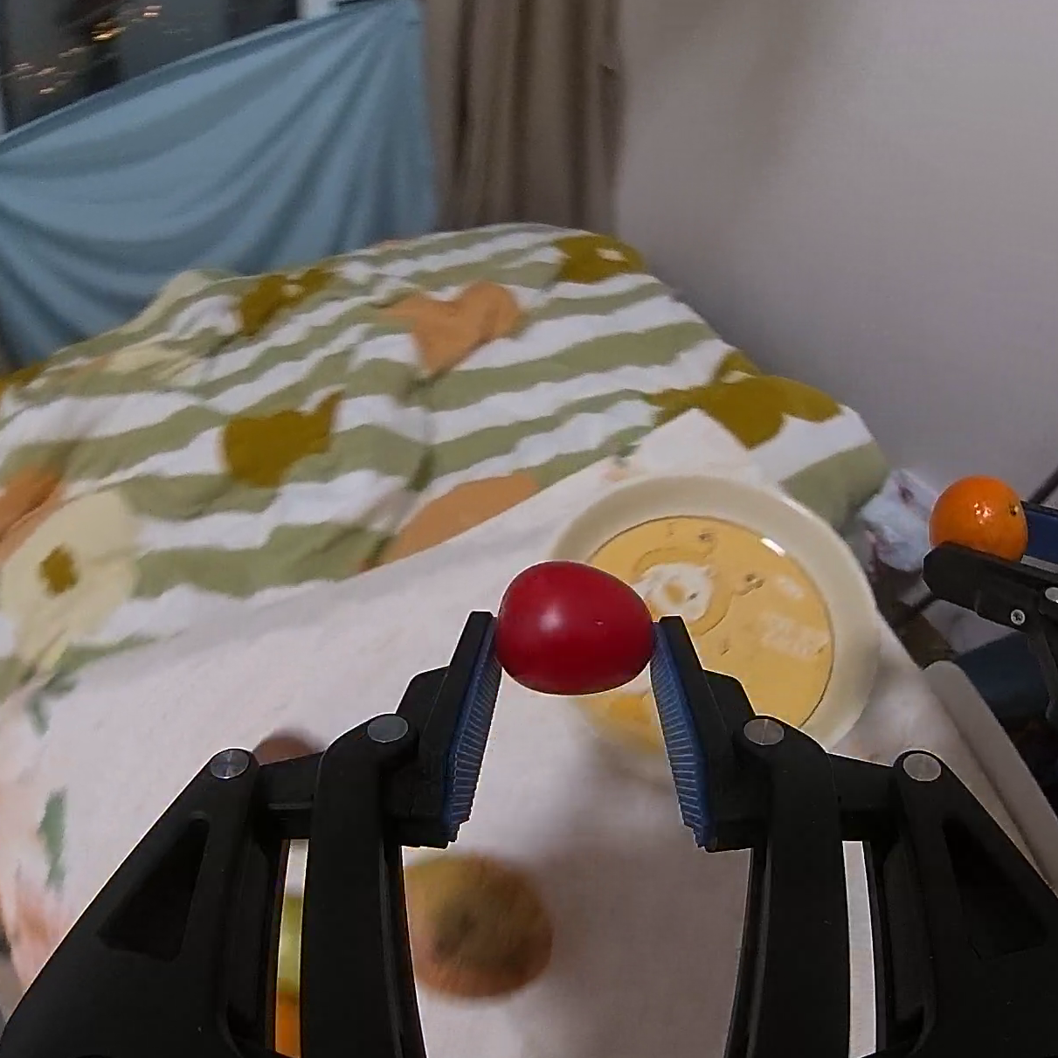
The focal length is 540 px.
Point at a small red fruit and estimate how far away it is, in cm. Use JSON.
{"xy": [573, 629], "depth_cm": 10.4}
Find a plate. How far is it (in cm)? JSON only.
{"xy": [772, 598], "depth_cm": 31.3}
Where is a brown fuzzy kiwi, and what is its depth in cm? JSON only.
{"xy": [476, 917], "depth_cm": 15.3}
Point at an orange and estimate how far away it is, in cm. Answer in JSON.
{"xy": [981, 515], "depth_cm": 13.3}
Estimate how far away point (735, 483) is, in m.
0.337
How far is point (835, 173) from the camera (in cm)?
65.6
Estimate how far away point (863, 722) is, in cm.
25.9
